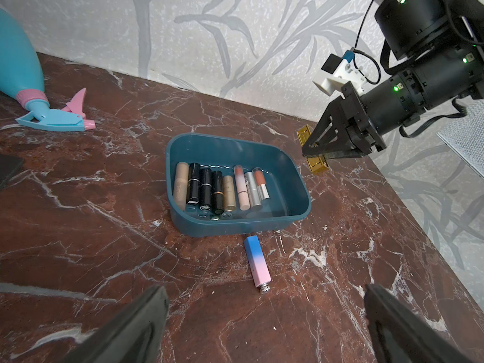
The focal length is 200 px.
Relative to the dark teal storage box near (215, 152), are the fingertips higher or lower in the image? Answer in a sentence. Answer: In the image, the fingertips appear lower than the dark teal storage box near (215, 152).
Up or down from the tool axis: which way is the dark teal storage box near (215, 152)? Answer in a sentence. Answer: For pointing at the dark teal storage box near (215, 152), the required vertical shift in the gripper frame is down.
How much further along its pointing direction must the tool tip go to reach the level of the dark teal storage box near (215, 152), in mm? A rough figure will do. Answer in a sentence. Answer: Measured along the approach axis, the fingertips are short of the dark teal storage box by 306 mm.
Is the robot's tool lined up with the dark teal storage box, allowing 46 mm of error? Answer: No
